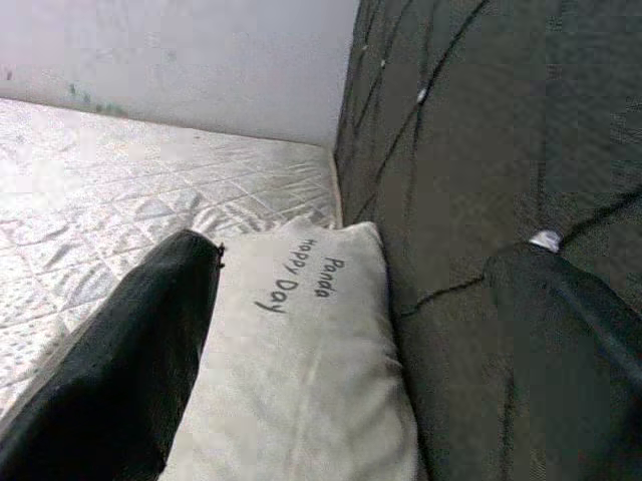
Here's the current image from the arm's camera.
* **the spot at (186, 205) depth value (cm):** 88
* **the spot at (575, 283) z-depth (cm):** 8
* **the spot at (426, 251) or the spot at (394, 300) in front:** spot at (426, 251)
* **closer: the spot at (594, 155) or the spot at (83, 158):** spot at (594, 155)
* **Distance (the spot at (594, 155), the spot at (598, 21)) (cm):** 7
